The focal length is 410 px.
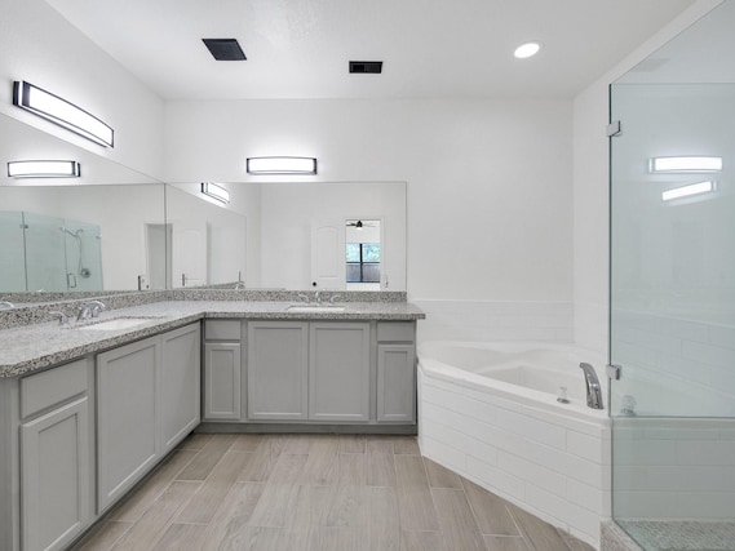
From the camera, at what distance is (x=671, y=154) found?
5.25 ft

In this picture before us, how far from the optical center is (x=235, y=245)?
3380mm

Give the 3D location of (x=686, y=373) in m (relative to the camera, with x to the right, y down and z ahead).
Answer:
(1.18, 0.36, 1.57)

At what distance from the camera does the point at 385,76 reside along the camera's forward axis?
118 inches

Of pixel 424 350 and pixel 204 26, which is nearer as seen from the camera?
pixel 204 26

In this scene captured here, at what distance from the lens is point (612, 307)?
186cm

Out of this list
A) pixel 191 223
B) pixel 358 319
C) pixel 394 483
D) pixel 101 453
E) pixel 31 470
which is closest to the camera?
pixel 31 470

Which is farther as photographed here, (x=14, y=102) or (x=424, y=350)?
(x=424, y=350)

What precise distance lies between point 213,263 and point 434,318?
1.91 metres

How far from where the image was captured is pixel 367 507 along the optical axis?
2.01 metres

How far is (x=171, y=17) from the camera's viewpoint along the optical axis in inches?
88.7

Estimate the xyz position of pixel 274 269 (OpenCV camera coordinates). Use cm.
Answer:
(-78, -5, 336)

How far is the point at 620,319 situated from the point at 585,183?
5.83 feet

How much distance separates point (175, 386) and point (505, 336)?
2496mm

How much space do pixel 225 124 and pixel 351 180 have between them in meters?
1.17

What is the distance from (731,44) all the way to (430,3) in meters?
1.33

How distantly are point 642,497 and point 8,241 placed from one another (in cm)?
300

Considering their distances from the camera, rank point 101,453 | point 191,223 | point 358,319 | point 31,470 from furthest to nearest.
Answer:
1. point 191,223
2. point 358,319
3. point 101,453
4. point 31,470

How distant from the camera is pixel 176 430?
95.9 inches

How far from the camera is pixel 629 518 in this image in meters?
1.69

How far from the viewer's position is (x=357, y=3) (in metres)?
2.17

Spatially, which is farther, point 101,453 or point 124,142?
point 124,142

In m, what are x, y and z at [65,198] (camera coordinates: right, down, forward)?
(-1.72, -0.44, 2.24)
